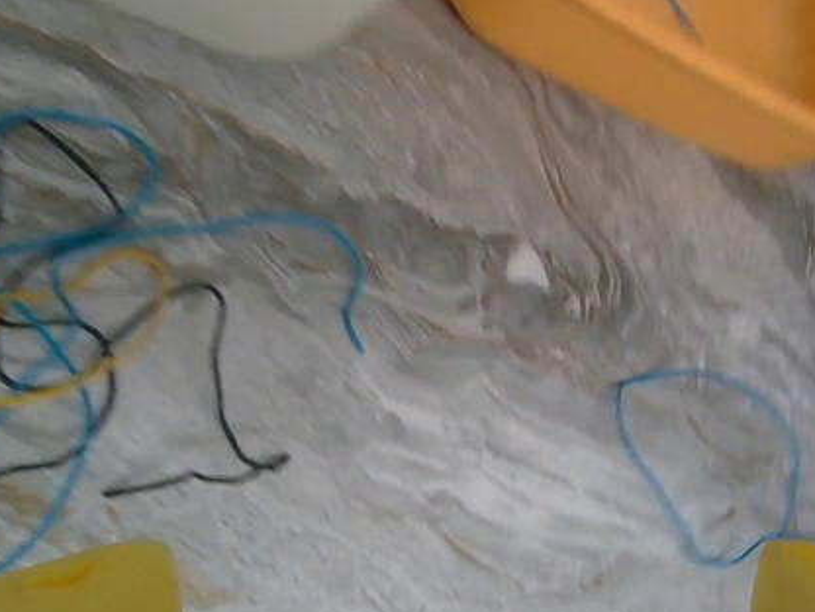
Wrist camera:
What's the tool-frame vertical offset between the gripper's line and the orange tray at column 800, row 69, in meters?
up 0.005 metres
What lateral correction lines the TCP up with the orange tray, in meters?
right 0.179 metres
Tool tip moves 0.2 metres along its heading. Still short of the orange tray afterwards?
yes
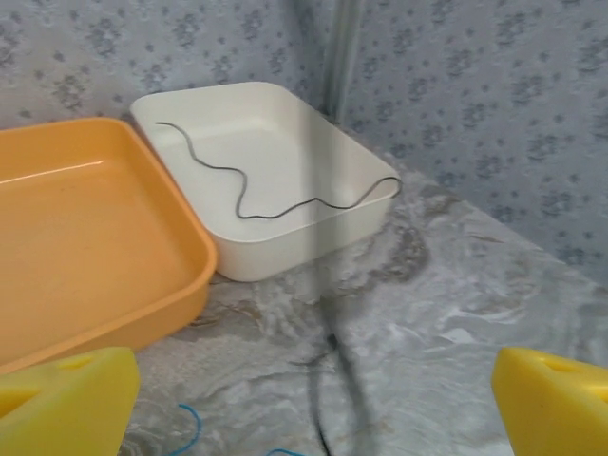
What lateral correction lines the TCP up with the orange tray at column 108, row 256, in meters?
left 0.227 metres
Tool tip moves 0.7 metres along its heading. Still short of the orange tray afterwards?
no
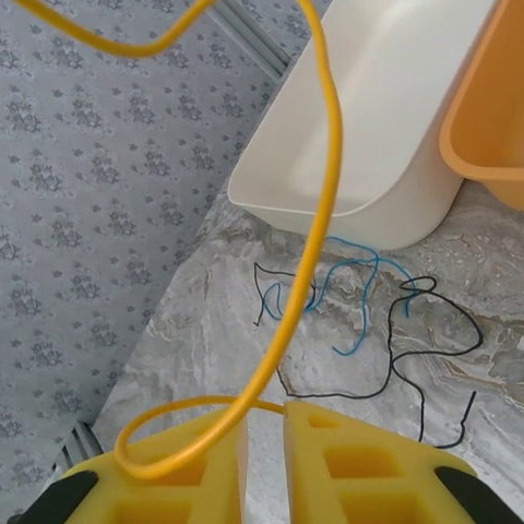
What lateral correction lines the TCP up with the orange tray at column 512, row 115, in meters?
right 0.187 metres
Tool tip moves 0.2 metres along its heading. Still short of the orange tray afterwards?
yes
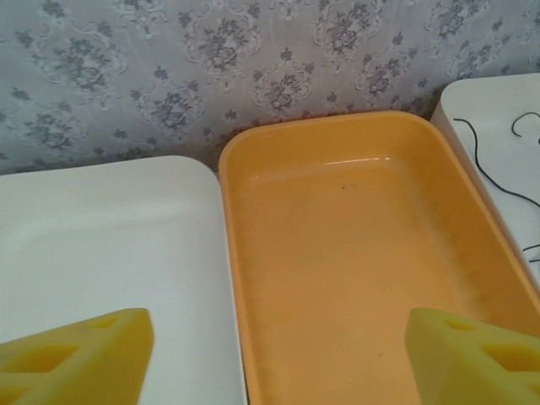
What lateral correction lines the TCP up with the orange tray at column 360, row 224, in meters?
right 0.094 metres
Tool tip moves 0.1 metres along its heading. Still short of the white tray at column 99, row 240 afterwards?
yes
